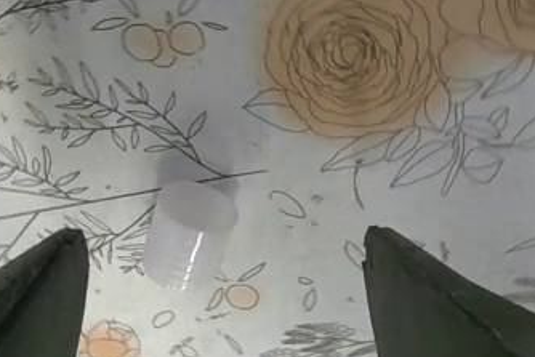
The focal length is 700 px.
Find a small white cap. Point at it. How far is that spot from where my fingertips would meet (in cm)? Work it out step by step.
Where the fingertips would meet: at (223, 242), depth ≈ 14.9 cm
Small white cap: at (194, 216), depth ≈ 18.2 cm
Forward = object depth − fingertip depth = 18.2 − 14.9 = 3.3 cm
Right of the fingertips ≈ -0.8 cm
Down from the fingertips ≈ -0.2 cm
Distance = √(forward² + right² + down²) = √(3.3² + (-0.8)² + (-0.2)²) = 3.4 cm
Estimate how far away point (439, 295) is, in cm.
10.0
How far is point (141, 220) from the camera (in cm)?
18.5
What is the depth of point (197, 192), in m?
0.179
